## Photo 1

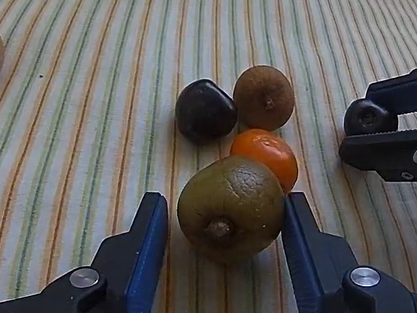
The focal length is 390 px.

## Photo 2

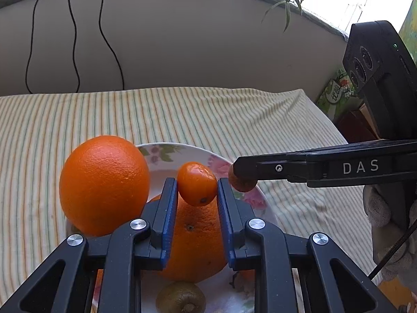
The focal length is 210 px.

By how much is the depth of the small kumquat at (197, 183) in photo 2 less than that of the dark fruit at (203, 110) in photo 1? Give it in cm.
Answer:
3.3 centimeters.
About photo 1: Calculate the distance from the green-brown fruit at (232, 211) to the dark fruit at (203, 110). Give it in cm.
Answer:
Roughly 4.9 centimeters.
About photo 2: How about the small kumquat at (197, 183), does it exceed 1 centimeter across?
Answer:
Yes.
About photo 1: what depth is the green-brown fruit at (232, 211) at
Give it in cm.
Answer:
Roughly 10.4 centimeters.
